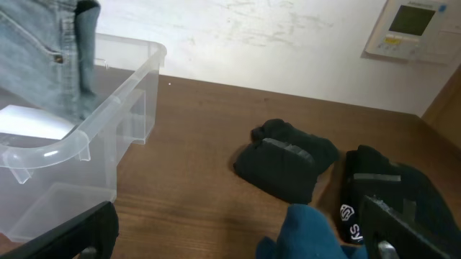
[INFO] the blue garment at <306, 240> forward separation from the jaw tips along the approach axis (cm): 3.9
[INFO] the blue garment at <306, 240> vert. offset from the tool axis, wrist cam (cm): 6.2 down
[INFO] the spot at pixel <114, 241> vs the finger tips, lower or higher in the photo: lower
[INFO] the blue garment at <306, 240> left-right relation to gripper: right
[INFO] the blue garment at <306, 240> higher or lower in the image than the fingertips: lower
